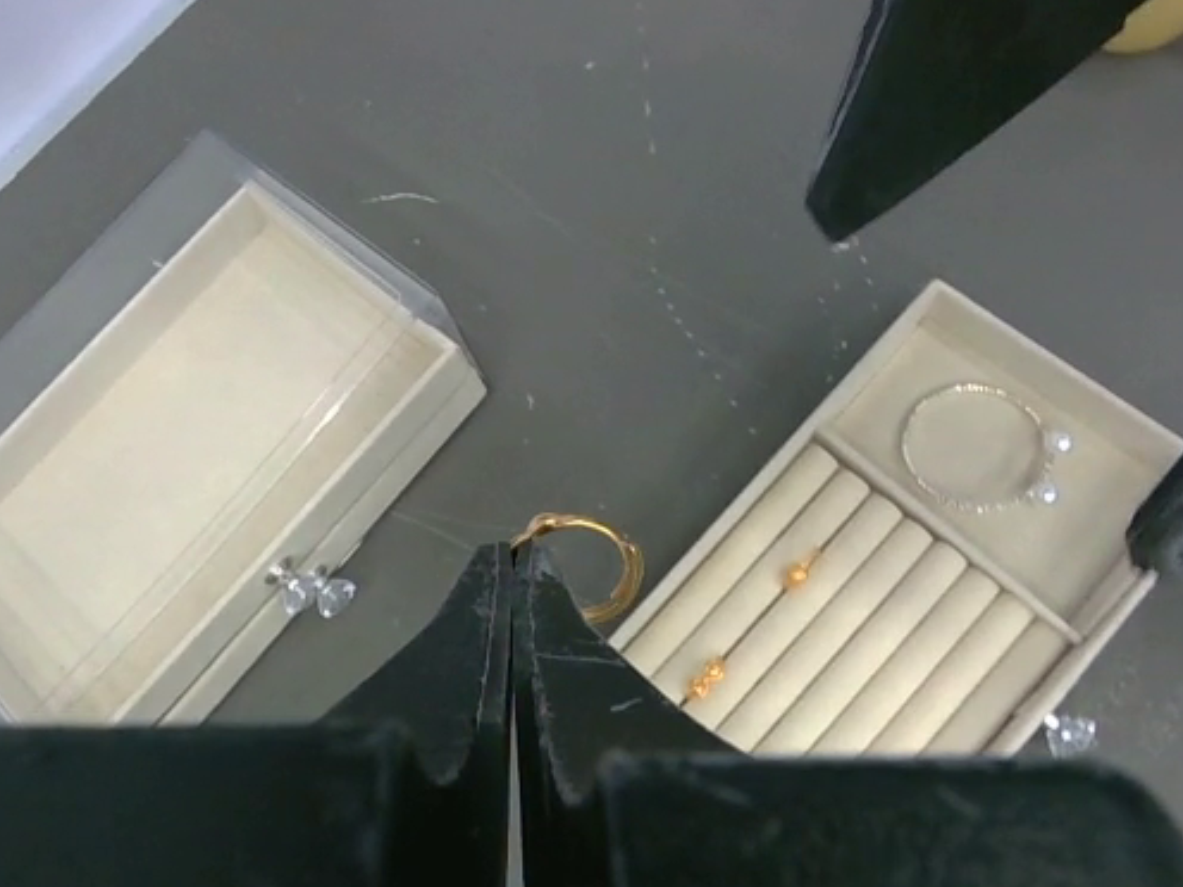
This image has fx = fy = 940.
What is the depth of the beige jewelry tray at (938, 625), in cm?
33.9
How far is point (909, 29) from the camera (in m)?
0.156
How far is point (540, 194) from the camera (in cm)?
46.6
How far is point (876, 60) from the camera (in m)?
0.159
